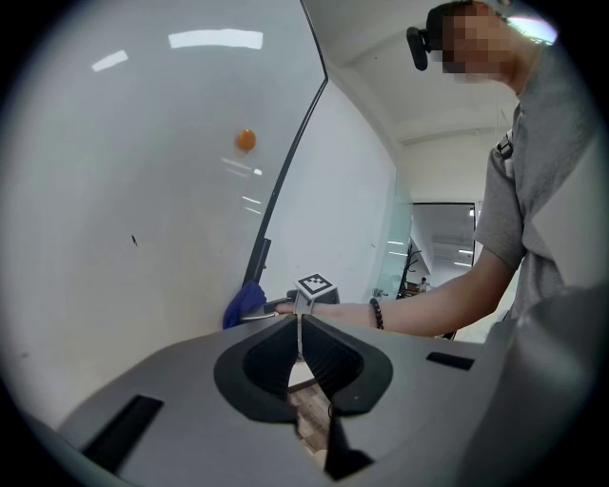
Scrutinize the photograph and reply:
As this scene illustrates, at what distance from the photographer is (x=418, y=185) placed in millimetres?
1707

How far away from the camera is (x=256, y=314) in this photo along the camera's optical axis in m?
0.237

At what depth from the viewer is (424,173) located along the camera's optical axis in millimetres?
1623

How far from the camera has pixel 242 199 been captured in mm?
211

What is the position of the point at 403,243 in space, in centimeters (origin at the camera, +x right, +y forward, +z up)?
(134.5, 170.2, 1.3)

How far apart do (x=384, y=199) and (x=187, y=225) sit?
160.2cm

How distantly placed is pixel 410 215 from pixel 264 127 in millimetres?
2326

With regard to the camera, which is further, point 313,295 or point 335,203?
point 335,203

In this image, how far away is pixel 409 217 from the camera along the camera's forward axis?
5.891ft

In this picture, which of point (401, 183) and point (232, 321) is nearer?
point (232, 321)

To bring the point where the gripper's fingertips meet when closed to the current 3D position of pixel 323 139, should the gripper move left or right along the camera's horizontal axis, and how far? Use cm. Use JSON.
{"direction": "right", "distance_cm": 11.7}

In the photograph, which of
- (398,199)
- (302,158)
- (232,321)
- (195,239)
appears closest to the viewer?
(195,239)

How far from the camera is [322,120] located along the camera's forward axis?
0.788 m

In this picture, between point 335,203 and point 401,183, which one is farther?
point 401,183

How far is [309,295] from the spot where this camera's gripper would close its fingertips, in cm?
14.3

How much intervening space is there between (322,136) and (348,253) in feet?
2.751

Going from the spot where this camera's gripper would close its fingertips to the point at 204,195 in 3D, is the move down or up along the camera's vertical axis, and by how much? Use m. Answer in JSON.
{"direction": "up", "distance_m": 0.113}

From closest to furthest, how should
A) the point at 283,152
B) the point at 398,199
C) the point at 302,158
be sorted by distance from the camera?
1. the point at 283,152
2. the point at 302,158
3. the point at 398,199

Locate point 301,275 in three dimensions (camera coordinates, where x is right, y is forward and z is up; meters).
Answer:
(-0.015, 0.806, -0.180)

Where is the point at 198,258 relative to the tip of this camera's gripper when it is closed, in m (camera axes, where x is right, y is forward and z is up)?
(-0.149, 0.057, 0.034)

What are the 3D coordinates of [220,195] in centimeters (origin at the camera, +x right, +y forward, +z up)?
(-11.2, 17.1, 6.5)

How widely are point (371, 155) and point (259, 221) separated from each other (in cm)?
139.9

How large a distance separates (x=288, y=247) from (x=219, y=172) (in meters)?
0.596

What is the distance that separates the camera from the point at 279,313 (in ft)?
0.794

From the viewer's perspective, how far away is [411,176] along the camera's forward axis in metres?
1.782

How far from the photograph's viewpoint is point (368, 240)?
1196 mm

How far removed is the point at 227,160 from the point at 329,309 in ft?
0.913
